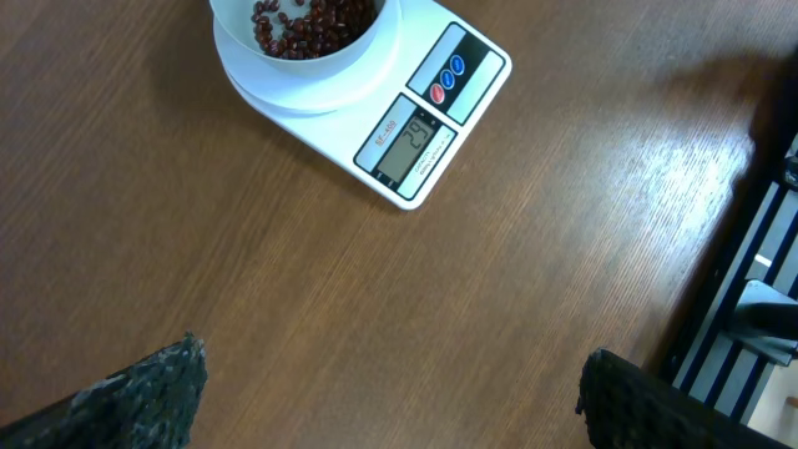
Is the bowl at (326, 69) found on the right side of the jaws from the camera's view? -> No
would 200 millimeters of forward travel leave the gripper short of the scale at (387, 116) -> Yes
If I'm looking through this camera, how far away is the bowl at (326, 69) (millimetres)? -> Approximately 277 millimeters
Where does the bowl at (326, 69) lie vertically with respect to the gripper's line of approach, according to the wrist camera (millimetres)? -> Up: 46 millimeters
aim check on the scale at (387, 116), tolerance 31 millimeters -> Yes
